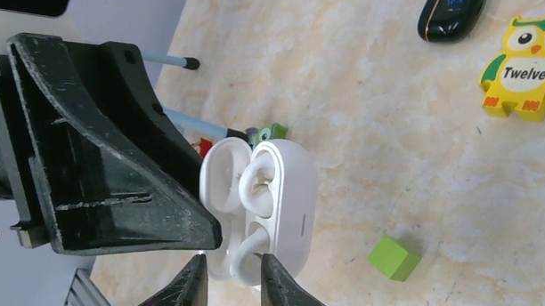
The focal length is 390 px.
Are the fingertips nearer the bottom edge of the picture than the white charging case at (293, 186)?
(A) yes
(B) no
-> A
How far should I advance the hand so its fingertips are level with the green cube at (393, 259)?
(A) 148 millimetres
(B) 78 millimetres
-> B
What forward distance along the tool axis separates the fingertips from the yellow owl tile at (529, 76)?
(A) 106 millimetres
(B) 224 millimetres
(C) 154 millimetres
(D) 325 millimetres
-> C
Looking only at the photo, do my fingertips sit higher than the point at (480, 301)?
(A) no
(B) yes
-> B
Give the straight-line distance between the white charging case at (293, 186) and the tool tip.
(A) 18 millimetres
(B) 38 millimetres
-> B
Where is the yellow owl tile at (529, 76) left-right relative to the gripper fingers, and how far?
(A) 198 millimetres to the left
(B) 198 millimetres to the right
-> B
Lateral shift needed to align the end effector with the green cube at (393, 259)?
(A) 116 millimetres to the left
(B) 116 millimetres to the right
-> B
